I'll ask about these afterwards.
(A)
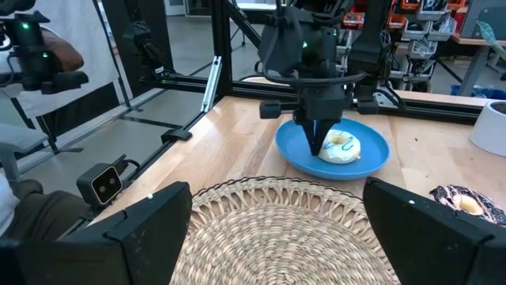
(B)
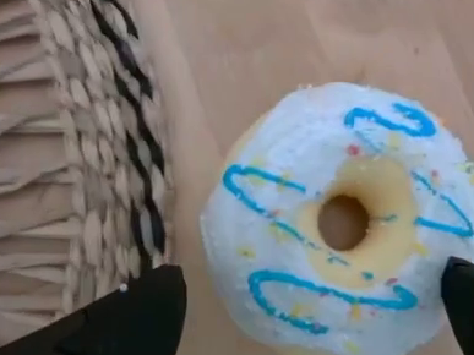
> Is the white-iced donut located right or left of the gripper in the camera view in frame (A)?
Right
